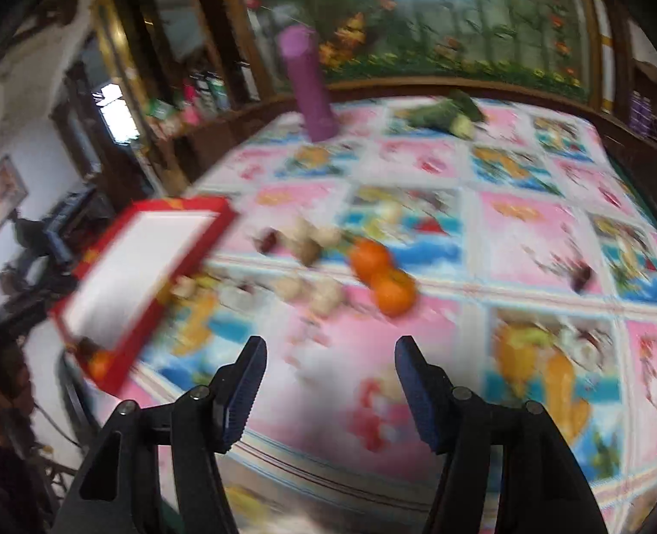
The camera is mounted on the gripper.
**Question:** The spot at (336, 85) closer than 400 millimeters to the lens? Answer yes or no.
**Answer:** no

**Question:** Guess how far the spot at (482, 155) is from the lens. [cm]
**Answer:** 31.1 centimeters

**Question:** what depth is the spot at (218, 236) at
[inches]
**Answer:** 11.8 inches

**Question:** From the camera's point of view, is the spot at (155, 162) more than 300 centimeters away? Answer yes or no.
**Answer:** no

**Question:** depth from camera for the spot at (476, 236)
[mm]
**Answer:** 211 millimeters

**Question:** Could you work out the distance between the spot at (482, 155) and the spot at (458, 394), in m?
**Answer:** 0.362 meters

